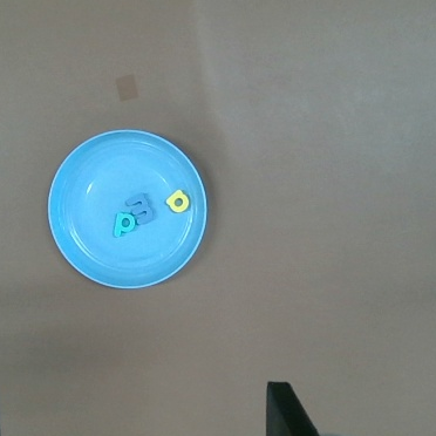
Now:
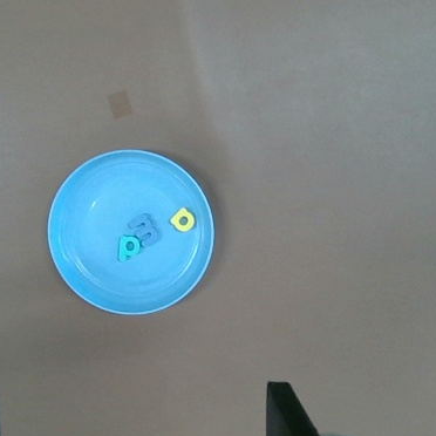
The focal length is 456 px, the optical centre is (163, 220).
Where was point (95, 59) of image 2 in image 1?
[107, 43]
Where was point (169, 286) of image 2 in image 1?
[160, 264]
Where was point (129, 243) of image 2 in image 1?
[125, 219]
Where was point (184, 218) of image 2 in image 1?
[179, 200]
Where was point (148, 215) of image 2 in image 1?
[145, 194]
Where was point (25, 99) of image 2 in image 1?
[37, 75]
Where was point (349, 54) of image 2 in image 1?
[346, 57]
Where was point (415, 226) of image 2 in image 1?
[397, 224]
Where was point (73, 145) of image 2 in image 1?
[79, 123]
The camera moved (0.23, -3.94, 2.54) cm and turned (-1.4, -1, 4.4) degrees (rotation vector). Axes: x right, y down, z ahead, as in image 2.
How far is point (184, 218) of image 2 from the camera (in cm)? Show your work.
Same point in image 1: (179, 200)
Lens distortion: small
Corrected for the turn = (179, 200) rotated by (1.4, 1, -4.4) degrees = (185, 187)
Shift in y = 187 - 218 = -31 px
Pixels from centre = 187 - 220 = -33 px
Depth = (focal length × move down - pixels from centre × move ahead) / shift = (456 × (-3.94) - (-33) × 2.54) / (-31) = (-1796.64 - (-83.82)) / (-31) = -1712.82 / (-31) = 55.3 cm
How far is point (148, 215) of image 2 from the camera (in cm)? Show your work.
Same point in image 1: (145, 194)
Lens distortion: small
Corrected for the turn = (145, 194) rotated by (1.4, 1, -4.4) degrees = (151, 184)
Shift in y = 184 - 215 = -31 px
Pixels from centre = 184 - 220 = -36 px
Depth = (focal length × move down - pixels from centre × move ahead) / shift = (456 × (-3.94) - (-36) × 2.54) / (-31) = (-1796.64 - (-91.44)) / (-31) = -1705.2 / (-31) = 55.0 cm
